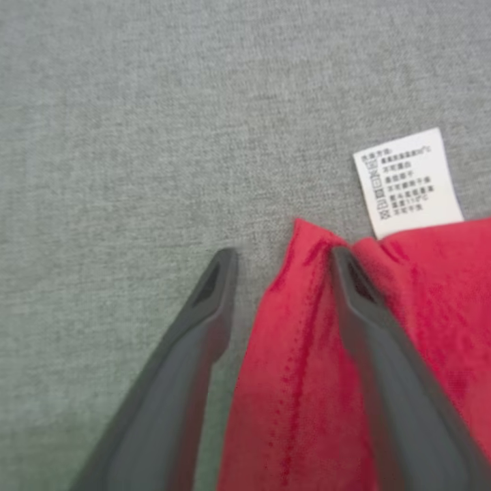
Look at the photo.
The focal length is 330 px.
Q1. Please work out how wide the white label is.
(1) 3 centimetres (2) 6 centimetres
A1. 1

